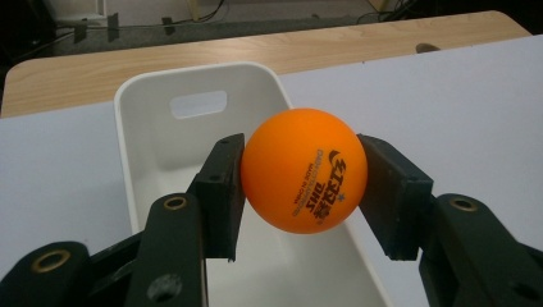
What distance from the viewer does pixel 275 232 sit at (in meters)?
0.228

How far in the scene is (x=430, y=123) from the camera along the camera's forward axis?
32.2 cm

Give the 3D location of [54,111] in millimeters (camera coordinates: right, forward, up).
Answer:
(-207, 263, 40)

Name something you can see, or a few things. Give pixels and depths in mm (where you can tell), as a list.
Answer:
- white bin (145, 104): 180 mm
- orange ball (304, 170)

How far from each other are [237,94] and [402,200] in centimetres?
15.4

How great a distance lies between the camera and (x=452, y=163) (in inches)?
11.59

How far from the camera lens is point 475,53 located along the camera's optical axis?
0.415m

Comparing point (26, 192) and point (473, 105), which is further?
point (473, 105)

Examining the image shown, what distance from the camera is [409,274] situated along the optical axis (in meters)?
0.225

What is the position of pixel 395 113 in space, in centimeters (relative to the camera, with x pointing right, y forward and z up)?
(14.4, 32.3, 4.7)

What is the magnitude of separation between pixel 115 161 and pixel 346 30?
1.249 ft

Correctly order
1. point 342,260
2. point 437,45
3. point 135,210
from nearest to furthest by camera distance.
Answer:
point 135,210, point 342,260, point 437,45

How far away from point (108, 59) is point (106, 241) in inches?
8.96

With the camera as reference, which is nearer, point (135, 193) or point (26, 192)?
point (135, 193)

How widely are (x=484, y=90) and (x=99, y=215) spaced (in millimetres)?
468

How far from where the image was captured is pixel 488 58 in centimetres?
41.2

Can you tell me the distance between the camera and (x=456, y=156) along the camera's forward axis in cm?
29.9

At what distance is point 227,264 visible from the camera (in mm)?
212
